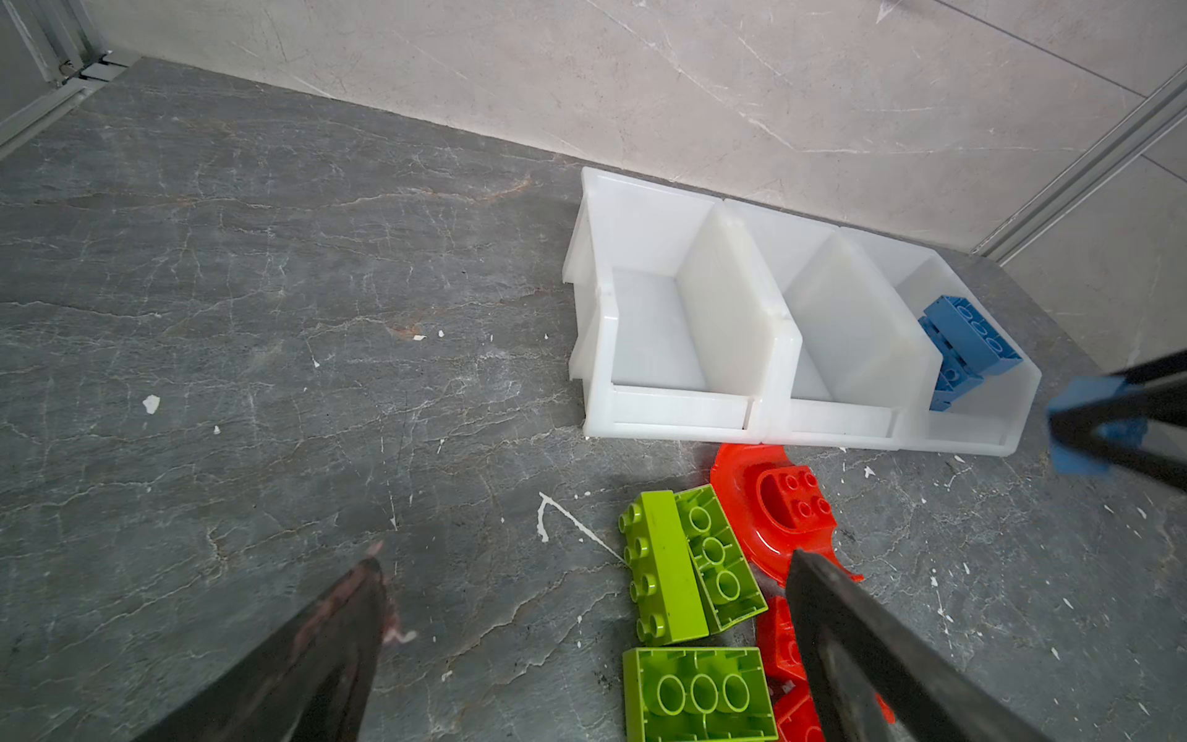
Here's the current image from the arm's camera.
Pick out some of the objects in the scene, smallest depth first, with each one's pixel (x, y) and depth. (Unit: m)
green toy block: [687, 694], 0.181 m
green toy block: [663, 587], 0.194 m
green toy block: [731, 595], 0.213 m
red toy block: [777, 645], 0.214 m
red toy block: [774, 507], 0.261 m
white plastic bin: [865, 371], 0.323 m
white plastic bin: [990, 418], 0.330 m
white plastic bin: [685, 332], 0.351 m

